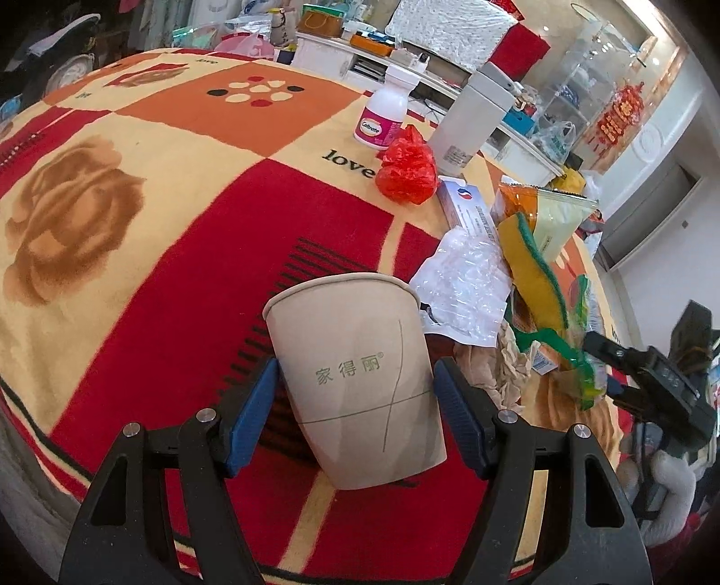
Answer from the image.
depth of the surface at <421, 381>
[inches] roughly 4.3 inches
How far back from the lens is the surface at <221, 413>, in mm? roughly 74 millimeters
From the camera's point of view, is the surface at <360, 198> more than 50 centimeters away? no
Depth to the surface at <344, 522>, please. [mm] roughly 103 millimeters
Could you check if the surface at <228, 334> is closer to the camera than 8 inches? yes
